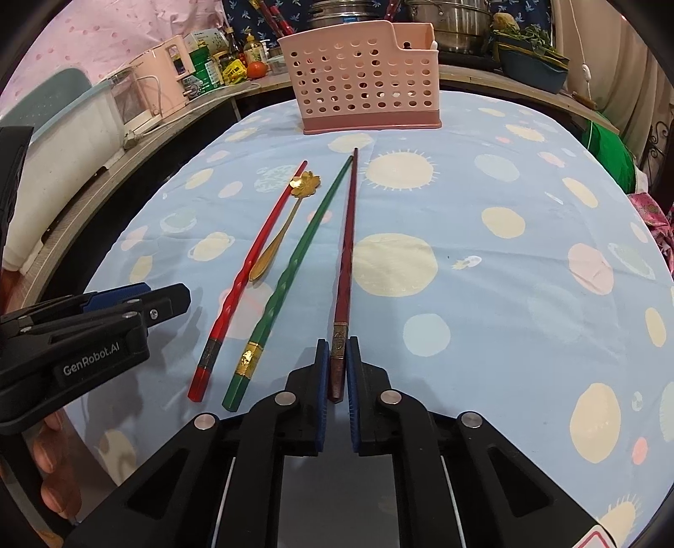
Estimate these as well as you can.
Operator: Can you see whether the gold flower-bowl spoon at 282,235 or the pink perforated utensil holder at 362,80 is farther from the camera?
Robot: The pink perforated utensil holder is further away.
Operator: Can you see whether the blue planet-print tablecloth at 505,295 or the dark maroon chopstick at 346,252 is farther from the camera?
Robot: The dark maroon chopstick is further away.
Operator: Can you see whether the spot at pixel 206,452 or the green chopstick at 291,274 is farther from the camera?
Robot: The green chopstick at 291,274 is further away.
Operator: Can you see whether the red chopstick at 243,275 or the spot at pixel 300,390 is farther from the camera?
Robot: The red chopstick at 243,275 is further away.
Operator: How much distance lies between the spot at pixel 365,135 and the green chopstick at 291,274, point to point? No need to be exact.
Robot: Best guess: 21 cm.
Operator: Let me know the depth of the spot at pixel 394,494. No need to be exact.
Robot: Close to 8 cm.
